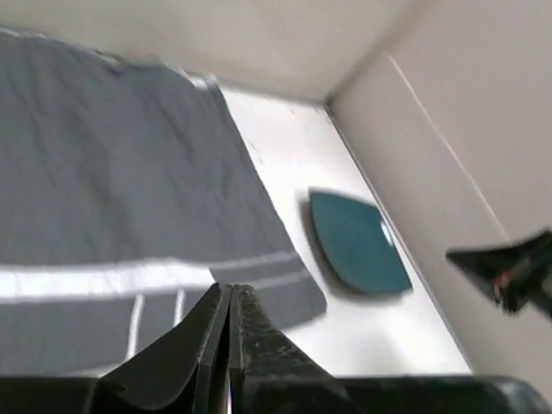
How far away does point x=210, y=187 sit from the point where this was shot?
Options: 66 cm | 111 cm
Answer: 66 cm
Taking depth into account, what's the distance between point x=472, y=180 and point x=210, y=187?
Options: 15 cm | 27 cm | 85 cm | 48 cm
Answer: 48 cm
Give the depth of point x=197, y=150 relative to the camera.
Options: 68 cm | 47 cm
Answer: 68 cm
Of the two, point x=472, y=180 and point x=75, y=67, which is closest to the camera?
Options: point x=472, y=180 | point x=75, y=67
Answer: point x=75, y=67
How far is point x=197, y=150 located from point x=45, y=219?
Options: 40 cm | 25 cm
Answer: 25 cm
Judging from the image, how far is point x=330, y=6 from point x=425, y=207?
Options: 39 cm | 69 cm | 121 cm | 22 cm
Answer: 39 cm
